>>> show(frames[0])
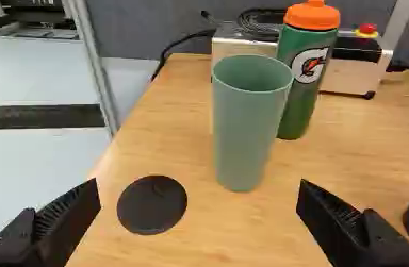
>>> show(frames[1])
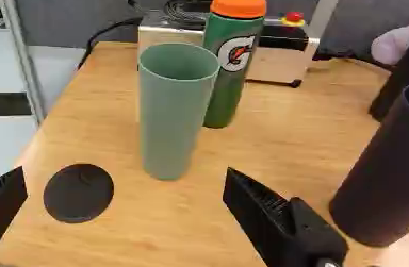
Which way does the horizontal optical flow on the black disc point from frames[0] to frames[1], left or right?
left
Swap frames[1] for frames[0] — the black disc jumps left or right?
right
